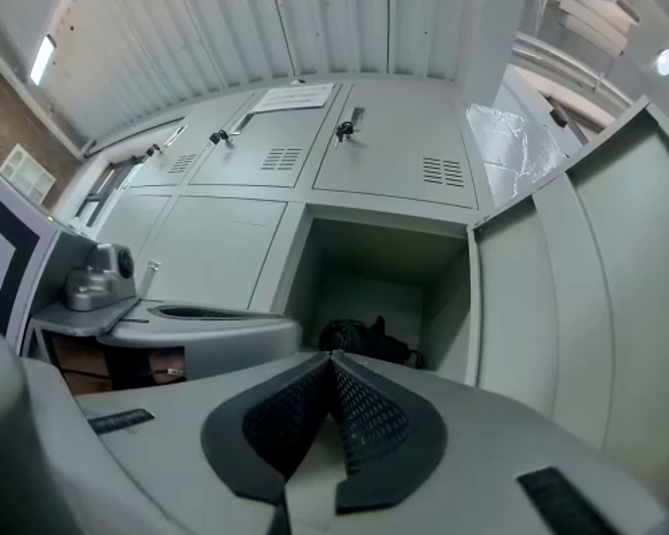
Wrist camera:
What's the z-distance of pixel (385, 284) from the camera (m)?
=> 0.633 meters
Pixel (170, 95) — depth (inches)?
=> 52.0 inches
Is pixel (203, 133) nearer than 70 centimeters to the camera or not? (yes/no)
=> yes
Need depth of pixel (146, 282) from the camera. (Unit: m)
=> 0.279 meters
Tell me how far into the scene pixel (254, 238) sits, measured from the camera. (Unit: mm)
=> 282 millimeters
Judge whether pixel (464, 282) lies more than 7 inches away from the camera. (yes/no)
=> yes
